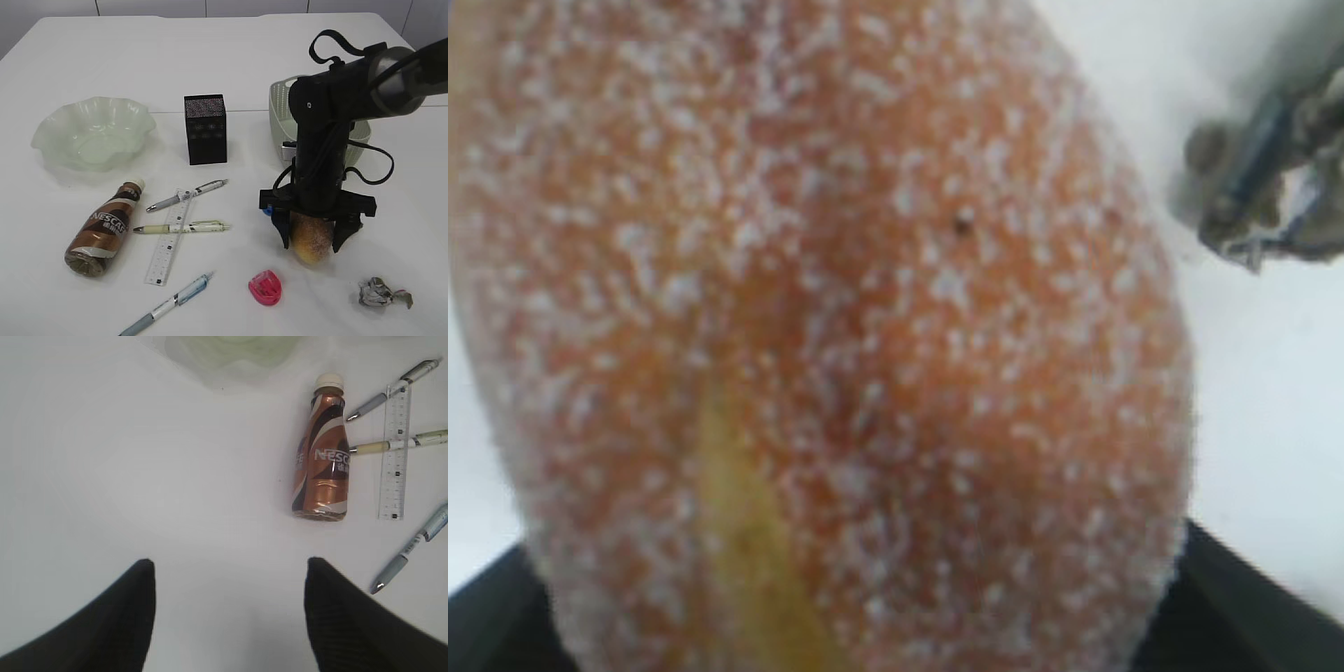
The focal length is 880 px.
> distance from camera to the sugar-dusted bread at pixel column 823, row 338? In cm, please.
6.9 cm
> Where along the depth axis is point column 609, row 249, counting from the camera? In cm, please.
6.6 cm
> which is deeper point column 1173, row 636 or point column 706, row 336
point column 1173, row 636
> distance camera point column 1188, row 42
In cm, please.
11.0 cm
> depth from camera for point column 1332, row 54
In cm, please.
11.3 cm
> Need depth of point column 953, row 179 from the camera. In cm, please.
7.1 cm
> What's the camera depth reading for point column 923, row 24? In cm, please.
7.3 cm
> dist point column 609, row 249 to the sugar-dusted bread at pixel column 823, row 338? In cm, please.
1.8 cm
